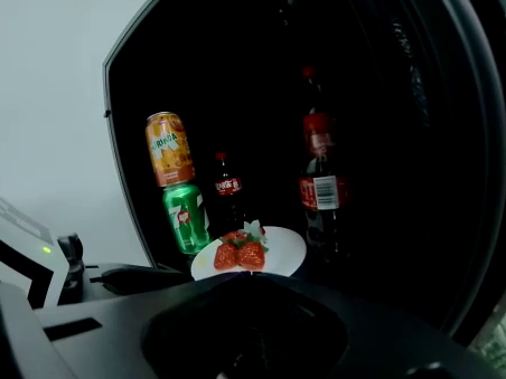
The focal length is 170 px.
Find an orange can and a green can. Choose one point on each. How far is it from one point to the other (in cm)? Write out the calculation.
Orange can: pixel (166, 133), depth: about 22.2 cm
Green can: pixel (186, 212), depth: about 24.5 cm
Offset in the image plane: about 11.9 cm
Depth offset = 24.5 - 22.2 = 2.3 cm
Distance = sqrt(offset in the image plane^2 + depth offset^2) = sqrt(11.9^2 + 2.3^2) = 12.1 cm
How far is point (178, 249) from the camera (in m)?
0.27
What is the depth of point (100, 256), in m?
0.41
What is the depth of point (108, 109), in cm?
21.0
